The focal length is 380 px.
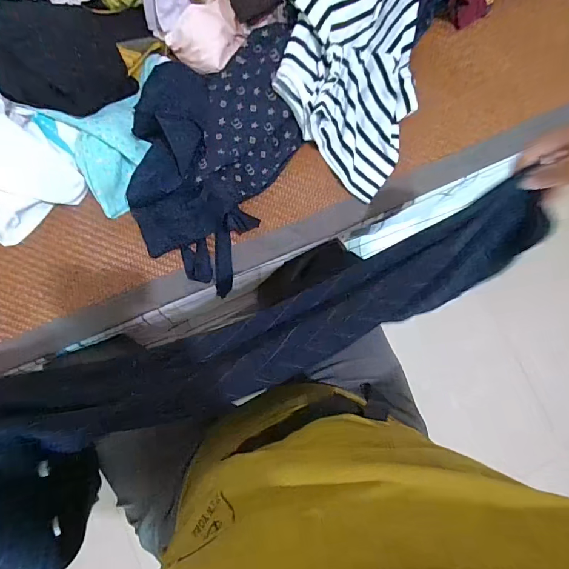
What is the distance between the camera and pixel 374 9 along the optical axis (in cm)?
62.0

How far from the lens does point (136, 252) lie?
57.2 cm

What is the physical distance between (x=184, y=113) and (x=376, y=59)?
0.30 meters

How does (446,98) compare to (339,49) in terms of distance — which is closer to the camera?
(339,49)

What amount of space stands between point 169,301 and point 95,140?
0.839 ft

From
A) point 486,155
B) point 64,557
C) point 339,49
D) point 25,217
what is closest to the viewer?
point 64,557

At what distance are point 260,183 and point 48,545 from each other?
0.53m

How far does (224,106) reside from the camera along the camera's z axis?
574 millimetres

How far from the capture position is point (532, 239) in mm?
456

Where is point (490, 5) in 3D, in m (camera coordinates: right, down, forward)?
(0.333, -0.455, 0.701)

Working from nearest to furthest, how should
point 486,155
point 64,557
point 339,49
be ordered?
point 64,557, point 339,49, point 486,155

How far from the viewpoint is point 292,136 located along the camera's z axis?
2.055 feet

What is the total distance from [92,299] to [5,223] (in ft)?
0.52

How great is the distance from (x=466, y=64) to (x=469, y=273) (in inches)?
16.99

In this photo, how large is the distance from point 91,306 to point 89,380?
0.11m

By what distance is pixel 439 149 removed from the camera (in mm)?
698

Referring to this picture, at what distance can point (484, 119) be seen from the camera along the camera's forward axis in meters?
0.71

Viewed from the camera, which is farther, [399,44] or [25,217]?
[399,44]

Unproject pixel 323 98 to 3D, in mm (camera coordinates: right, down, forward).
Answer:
(55, -279, 608)

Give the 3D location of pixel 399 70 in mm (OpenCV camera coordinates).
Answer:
(166, -315, 612)

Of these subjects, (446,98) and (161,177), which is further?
(446,98)

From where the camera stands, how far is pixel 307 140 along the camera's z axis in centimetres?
62.6

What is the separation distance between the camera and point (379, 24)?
61.3cm
